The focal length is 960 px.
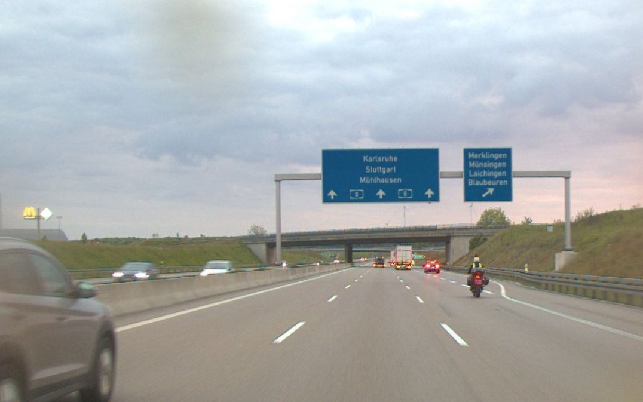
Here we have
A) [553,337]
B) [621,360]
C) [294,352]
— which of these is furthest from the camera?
[553,337]

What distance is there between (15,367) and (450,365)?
754cm

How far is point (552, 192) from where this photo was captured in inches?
2886

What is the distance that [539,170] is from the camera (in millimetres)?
74215

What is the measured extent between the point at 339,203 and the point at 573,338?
55.8m

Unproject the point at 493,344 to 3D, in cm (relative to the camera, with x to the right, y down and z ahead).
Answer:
(315, 251, 1746)

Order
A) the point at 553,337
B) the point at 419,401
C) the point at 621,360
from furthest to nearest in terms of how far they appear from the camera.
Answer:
the point at 553,337 → the point at 621,360 → the point at 419,401

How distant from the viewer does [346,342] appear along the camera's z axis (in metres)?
18.0

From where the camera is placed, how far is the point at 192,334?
63.1ft

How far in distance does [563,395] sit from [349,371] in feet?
10.8

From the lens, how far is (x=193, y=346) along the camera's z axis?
1678 centimetres

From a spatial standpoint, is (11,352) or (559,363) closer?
(11,352)

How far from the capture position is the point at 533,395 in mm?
10861

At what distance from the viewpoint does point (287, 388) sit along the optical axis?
450 inches

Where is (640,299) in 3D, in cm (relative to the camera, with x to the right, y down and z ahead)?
(1135, 331, 3346)

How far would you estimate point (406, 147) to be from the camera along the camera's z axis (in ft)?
244

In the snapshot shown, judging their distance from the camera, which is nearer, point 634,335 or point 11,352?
point 11,352

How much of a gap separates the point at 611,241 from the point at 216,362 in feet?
173

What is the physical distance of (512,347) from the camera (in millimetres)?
16897

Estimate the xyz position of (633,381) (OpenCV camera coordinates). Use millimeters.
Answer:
(4027, 2212, 12095)

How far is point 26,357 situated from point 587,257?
62.8 m

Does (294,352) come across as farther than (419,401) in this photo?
Yes

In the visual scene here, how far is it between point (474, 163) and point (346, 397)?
64822 millimetres
